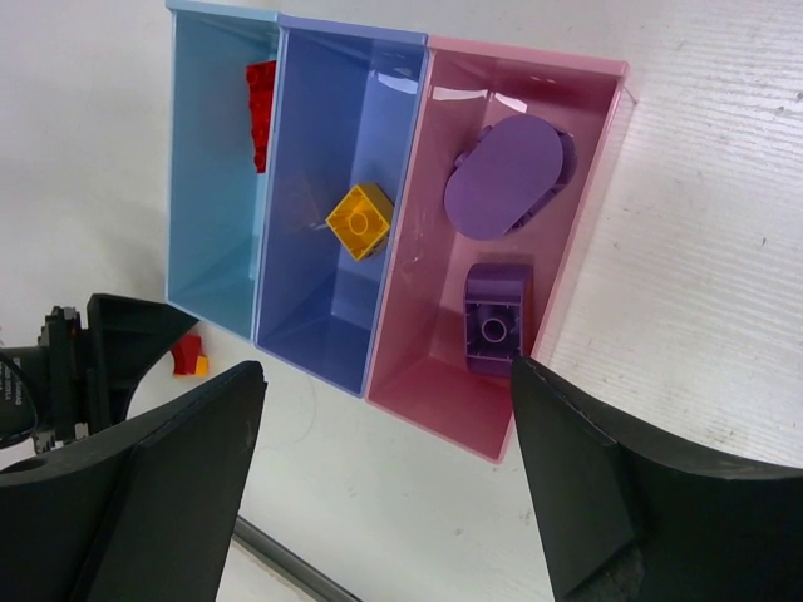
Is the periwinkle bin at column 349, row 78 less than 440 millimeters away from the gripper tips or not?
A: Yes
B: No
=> A
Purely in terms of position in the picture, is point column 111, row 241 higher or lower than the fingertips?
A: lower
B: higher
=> B
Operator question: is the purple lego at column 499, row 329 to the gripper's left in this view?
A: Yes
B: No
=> B
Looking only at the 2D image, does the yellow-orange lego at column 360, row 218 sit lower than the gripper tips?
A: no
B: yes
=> A
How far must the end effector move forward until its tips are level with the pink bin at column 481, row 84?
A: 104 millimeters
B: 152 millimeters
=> B
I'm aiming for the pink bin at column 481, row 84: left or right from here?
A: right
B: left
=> A
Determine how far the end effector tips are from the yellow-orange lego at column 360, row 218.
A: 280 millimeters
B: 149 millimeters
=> B
